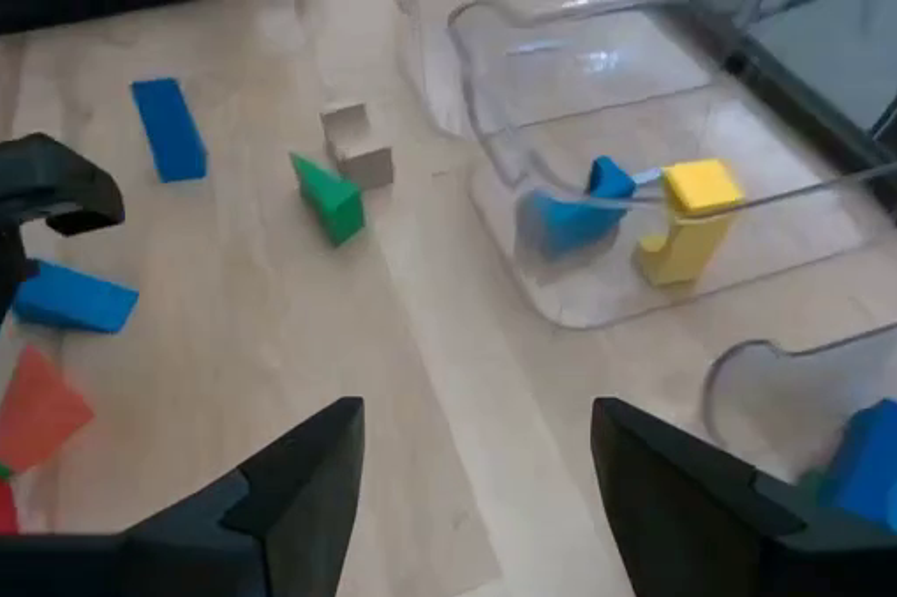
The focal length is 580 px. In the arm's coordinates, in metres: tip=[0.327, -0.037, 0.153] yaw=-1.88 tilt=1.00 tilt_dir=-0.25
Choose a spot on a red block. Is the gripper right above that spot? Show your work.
Red block: pixel (43, 412)
Spot straight below the gripper: (487, 592)
Error right in the image: about -0.201 m
Error up in the image: about 0.072 m
Image right, in the arm's axes = (cos(yaw), sin(yaw)) = (cos(-1.88), sin(-1.88)) = (-0.304, -0.953)
Image up, in the arm's axes = (-sin(yaw), cos(yaw)) = (0.953, -0.304)
Move = error right * image right + error up * image up = -0.201 * (-0.304, -0.953) + 0.072 * (0.953, -0.304) = (0.130, 0.170) m
Target = tip + move = (0.327, -0.037) + (0.130, 0.170) = (0.457, 0.133) m
Length of the move = sqrt(0.130^2 + 0.170^2) = 0.214 m
Lined up (within 0.02 m)? 0.214 >= 0.02, so no
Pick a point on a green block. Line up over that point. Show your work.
Green block: pixel (333, 194)
Spot straight below the gripper: (487, 592)
Error right in the image: about -0.076 m
Error up in the image: about 0.209 m
Image right, in the arm's axes = (cos(yaw), sin(yaw)) = (cos(-1.88), sin(-1.88)) = (-0.304, -0.953)
Image up, in the arm's axes = (-sin(yaw), cos(yaw)) = (0.953, -0.304)
Move = error right * image right + error up * image up = -0.076 * (-0.304, -0.953) + 0.209 * (0.953, -0.304) = (0.222, 0.009) m
Target = tip + move = (0.327, -0.037) + (0.222, 0.009) = (0.549, -0.028) m
Length of the move = sqrt(0.222^2 + 0.009^2) = 0.222 m
Lined up before the move (within 0.02 m)? 0.222 >= 0.02, so no
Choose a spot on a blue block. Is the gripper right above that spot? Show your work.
Blue block: pixel (161, 103)
Spot straight below the gripper: (487, 592)
Error right in the image: about -0.187 m
Error up in the image: about 0.274 m
Image right, in the arm's axes = (cos(yaw), sin(yaw)) = (cos(-1.88), sin(-1.88)) = (-0.304, -0.953)
Image up, in the arm's axes = (-sin(yaw), cos(yaw)) = (0.953, -0.304)
Move = error right * image right + error up * image up = -0.187 * (-0.304, -0.953) + 0.274 * (0.953, -0.304) = (0.318, 0.095) m
Target = tip + move = (0.327, -0.037) + (0.318, 0.095) = (0.645, 0.058) m
Length of the move = sqrt(0.318^2 + 0.095^2) = 0.332 m
Lined up (within 0.02 m)? 0.332 >= 0.02, so no
